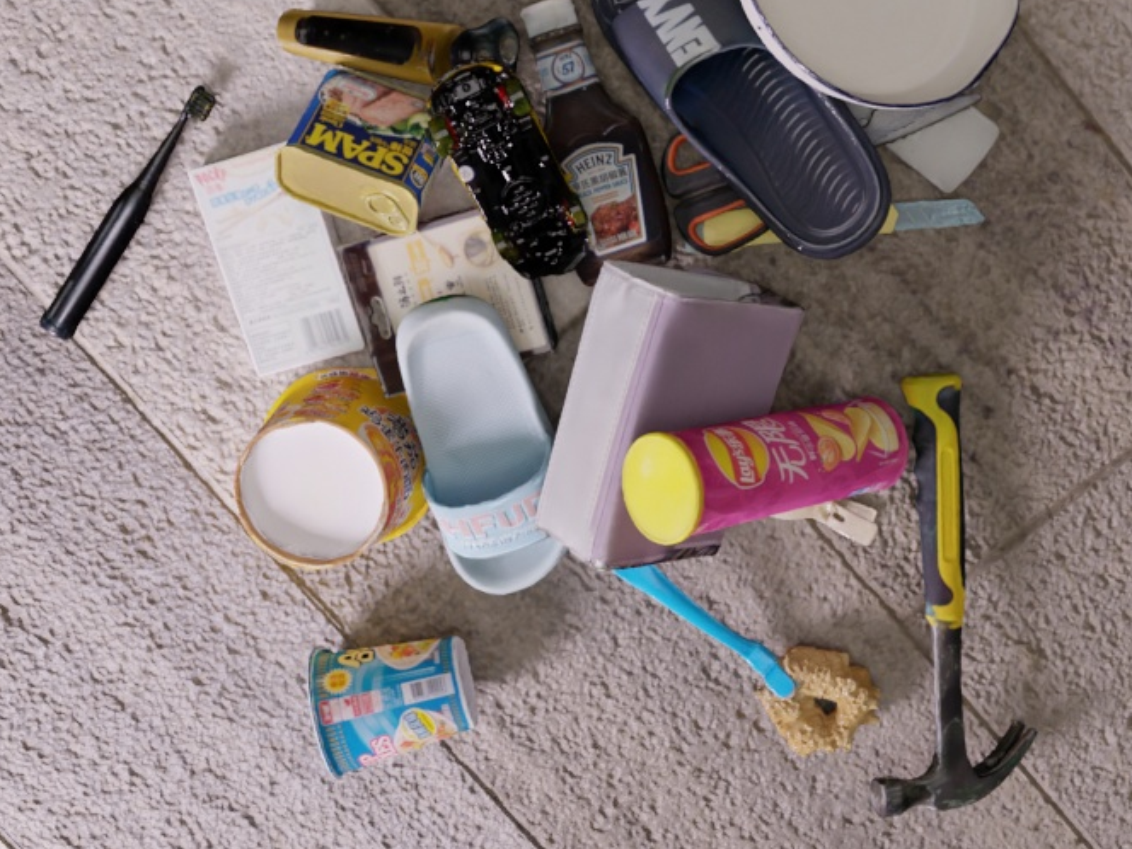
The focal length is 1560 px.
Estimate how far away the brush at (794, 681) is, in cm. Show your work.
Edge pixels: (655, 565), (840, 751)
Real size across the line of sight: about 19.3 cm
Apparent size = sqrt((840 - 655)^2 + (751 - 565)^2) = 262 px
Distance = focal length * real size / apparent size = 1560 * 19.3 / 262 = 114.9 cm
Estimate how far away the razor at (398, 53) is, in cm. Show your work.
Edge pixels: (278, 40), (519, 51)
Real size across the line of sight: about 16.5 cm
Apparent size = sqrt((519 - 278)^2 + (51 - 40)^2) = 241 px
Distance = focal length * real size / apparent size = 1560 * 16.5 / 241 = 106.8 cm
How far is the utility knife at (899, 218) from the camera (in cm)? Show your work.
Edge pixels: (687, 230), (970, 200)
Real size across the line of sight: about 20.1 cm
Apparent size = sqrt((970 - 687)^2 + (230 - 200)^2) = 285 px
Distance = focal length * real size / apparent size = 1560 * 20.1 / 285 = 110.0 cm
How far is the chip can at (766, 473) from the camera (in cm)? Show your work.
Edge pixels: (621, 494), (910, 445)
Real size across the line of sight: about 19.6 cm
Apparent size = sqrt((910 - 621)^2 + (494 - 445)^2) = 293 px
Distance = focal length * real size / apparent size = 1560 * 19.6 / 293 = 104.4 cm
